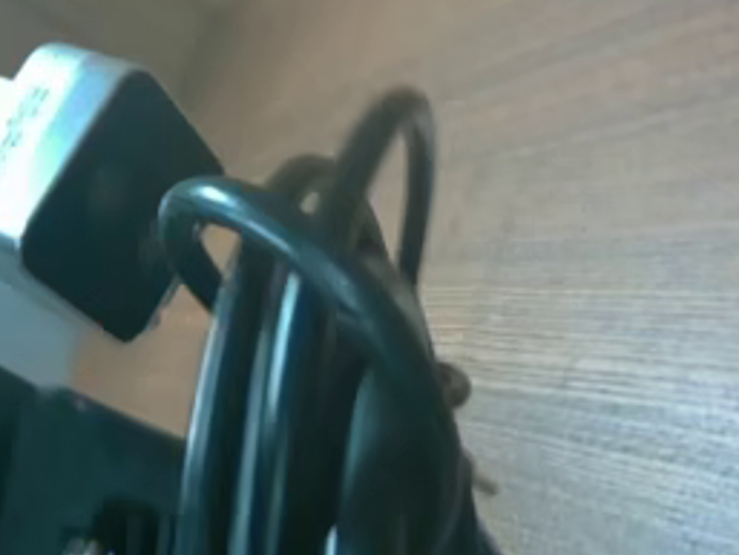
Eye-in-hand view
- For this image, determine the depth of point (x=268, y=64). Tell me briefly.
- Roughly 76.1 centimetres.
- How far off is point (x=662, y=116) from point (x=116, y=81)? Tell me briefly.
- Around 24.1 centimetres.
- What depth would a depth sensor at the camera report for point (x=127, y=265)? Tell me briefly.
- The camera is 17.0 centimetres from point (x=127, y=265).
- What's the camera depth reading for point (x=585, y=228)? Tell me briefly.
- Its depth is about 35.1 centimetres.
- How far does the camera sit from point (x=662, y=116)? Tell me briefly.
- Approximately 34.7 centimetres.
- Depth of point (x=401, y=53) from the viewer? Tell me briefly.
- Somewhere near 56.3 centimetres.
